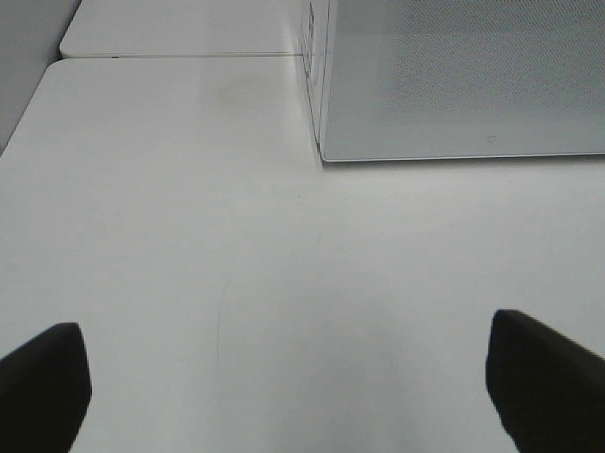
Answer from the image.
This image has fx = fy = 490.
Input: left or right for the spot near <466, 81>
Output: From what I can see, right.
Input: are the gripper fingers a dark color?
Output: yes, they're black
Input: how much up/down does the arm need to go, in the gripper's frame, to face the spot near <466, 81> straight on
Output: You need 2.7 cm up.
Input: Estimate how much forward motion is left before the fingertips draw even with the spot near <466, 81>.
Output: The spot near <466, 81> is 38.2 cm ahead.
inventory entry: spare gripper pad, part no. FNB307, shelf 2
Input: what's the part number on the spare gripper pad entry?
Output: the part number is FNB307.
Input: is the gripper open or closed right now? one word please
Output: open
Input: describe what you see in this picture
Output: it's a mostly empty, pale, smooth surface seen from a gripper's camera, with parts of the gripper poking in at the lower corners. at the upper right there's a boxy thing with a flat gray front and a pale side. behind it all, the back edge of the surface meets a plain pale panel.
